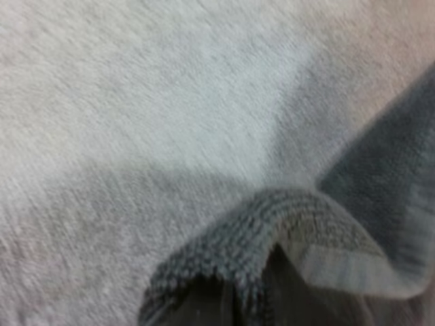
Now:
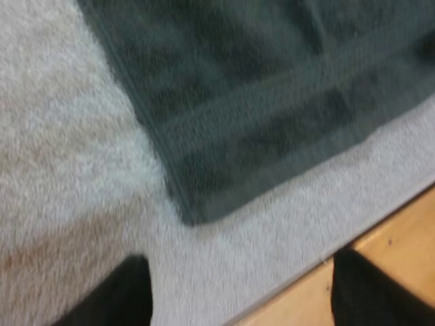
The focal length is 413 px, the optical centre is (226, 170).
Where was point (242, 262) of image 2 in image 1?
out of view
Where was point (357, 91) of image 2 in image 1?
out of view
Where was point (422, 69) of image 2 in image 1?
out of view
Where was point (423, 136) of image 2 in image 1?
out of view
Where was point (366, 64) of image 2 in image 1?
out of view
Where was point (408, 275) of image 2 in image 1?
out of view
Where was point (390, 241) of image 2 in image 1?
out of view
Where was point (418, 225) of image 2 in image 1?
out of view
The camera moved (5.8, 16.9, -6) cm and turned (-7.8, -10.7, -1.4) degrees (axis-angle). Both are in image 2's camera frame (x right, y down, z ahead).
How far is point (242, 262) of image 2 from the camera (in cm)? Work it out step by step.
Same point in image 1: out of view, so can't triangulate
Depth ≈ 28.1 cm
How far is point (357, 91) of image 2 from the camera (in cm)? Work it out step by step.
Same point in image 1: out of view, so can't triangulate
Depth ≈ 32.2 cm
